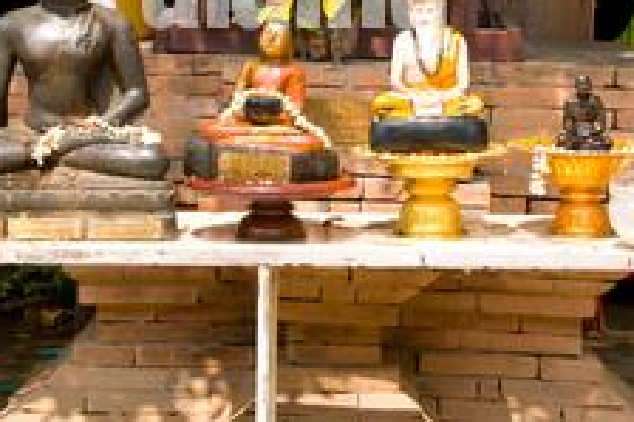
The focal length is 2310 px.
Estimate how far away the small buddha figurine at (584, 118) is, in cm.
541.4
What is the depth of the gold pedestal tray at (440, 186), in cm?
532.0
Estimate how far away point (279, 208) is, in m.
5.297
